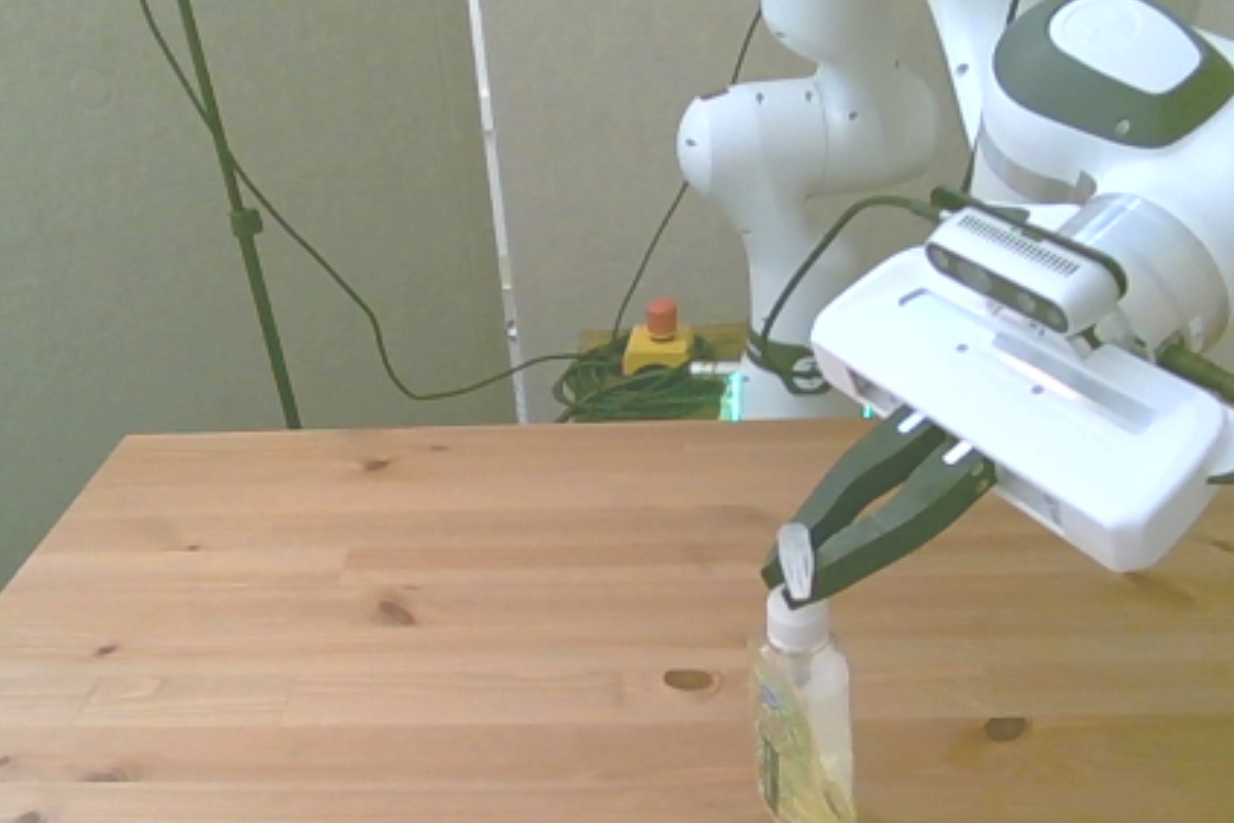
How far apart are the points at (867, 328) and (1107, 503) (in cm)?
15.6
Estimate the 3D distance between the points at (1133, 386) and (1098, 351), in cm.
2.5
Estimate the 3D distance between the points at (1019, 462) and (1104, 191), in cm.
14.3
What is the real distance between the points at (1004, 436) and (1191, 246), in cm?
11.2
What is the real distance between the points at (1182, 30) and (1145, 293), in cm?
12.8
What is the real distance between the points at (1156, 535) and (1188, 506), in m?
0.019
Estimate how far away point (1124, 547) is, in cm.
43.8
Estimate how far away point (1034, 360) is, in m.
0.498
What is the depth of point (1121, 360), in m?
0.475
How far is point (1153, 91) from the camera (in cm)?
49.6
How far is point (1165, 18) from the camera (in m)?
0.508
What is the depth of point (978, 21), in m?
0.677
